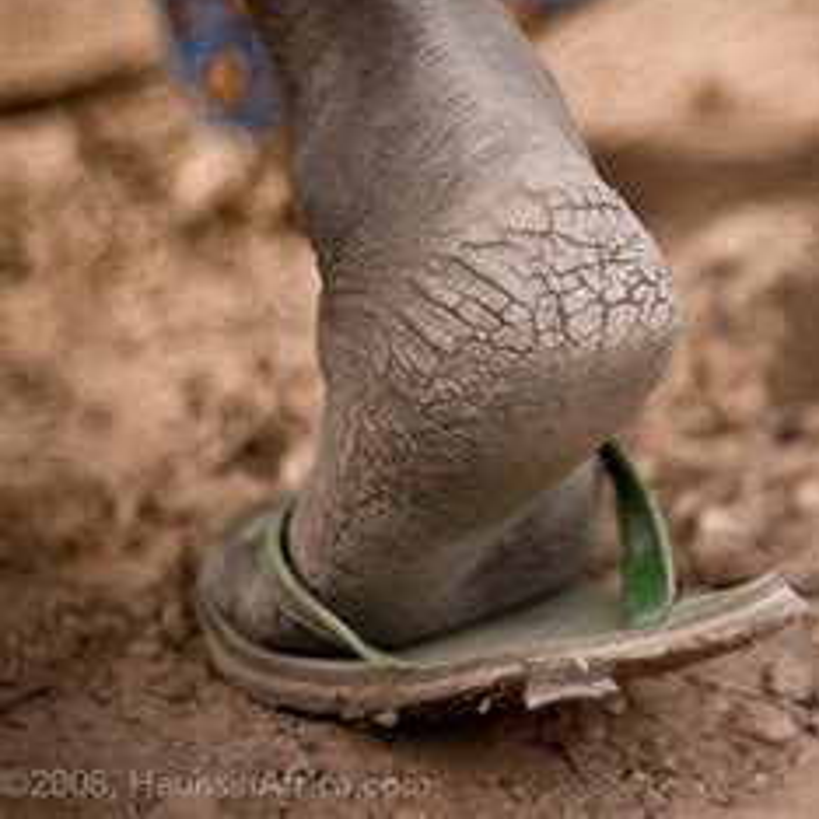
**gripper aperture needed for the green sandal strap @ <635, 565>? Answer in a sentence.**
The green sandal strap @ <635, 565> is roughly 9.8 cm across.

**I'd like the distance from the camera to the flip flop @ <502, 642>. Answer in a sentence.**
From the viewpoint of this photo, the flip flop @ <502, 642> is 85.9 cm away.

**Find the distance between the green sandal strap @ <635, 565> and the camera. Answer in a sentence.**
The camera depth at the green sandal strap @ <635, 565> is 86.6 cm.

